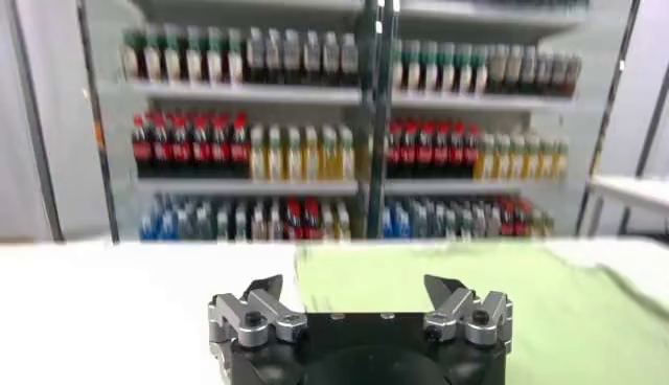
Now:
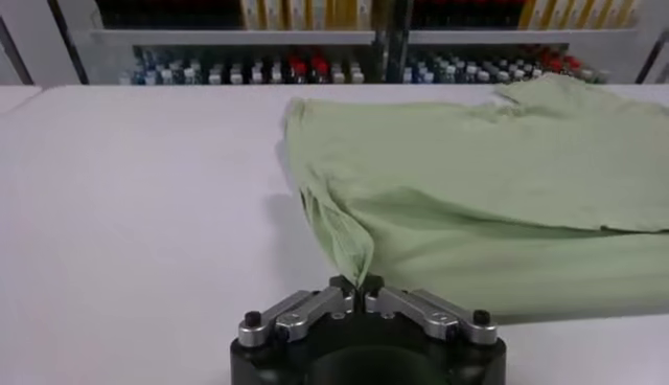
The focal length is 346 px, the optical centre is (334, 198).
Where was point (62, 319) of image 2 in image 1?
out of view
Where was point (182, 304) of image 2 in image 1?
out of view
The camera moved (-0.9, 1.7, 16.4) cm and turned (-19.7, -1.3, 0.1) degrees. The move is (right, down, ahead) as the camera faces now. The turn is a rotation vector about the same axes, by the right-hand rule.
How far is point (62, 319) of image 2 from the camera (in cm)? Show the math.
Same point in image 1: out of view, so can't triangulate
Depth: about 20.9 cm
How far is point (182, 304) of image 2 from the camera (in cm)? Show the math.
Same point in image 1: out of view, so can't triangulate
Depth: about 22.0 cm
